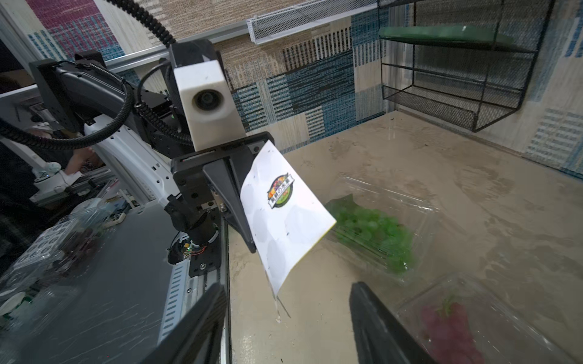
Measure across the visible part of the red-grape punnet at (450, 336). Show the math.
Actual size ≈ 5.1 cm
Edges: (429, 342), (471, 332)
Size in the image = sqrt((471 - 429)^2 + (342 - 332)^2) = 43 px
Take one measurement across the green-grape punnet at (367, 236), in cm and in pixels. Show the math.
Actual size ≈ 8.0 cm
Edges: (359, 250), (382, 212)
Size in the image = sqrt((382 - 359)^2 + (250 - 212)^2) = 44 px
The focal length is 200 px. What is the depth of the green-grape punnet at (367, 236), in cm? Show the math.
Distance from the camera = focal length * actual size / size in the image = 200 * 8.0 / 44 = 36.4 cm
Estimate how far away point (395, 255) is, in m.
0.346
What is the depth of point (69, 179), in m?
1.054
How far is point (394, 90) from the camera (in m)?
0.683
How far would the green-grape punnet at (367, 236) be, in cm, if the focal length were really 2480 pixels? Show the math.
Distance from the camera = focal length * actual size / size in the image = 2480 * 8.0 / 44 = 450.9 cm
